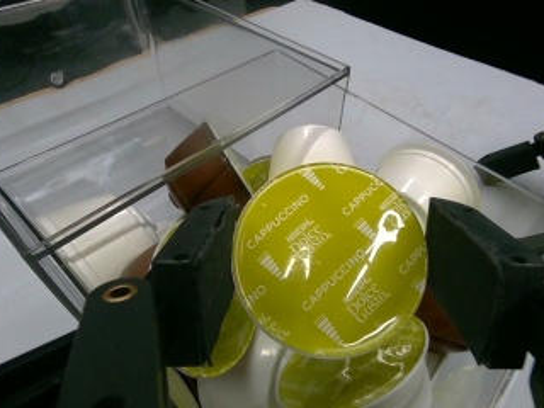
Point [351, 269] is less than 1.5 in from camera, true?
no
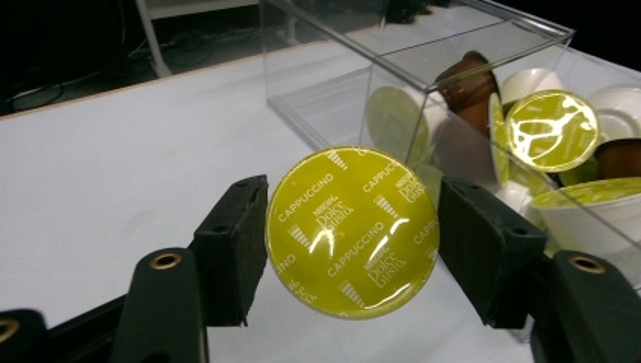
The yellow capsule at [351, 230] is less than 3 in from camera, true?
no
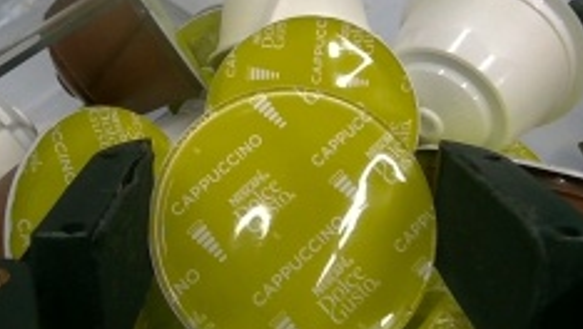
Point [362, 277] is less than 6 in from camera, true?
yes
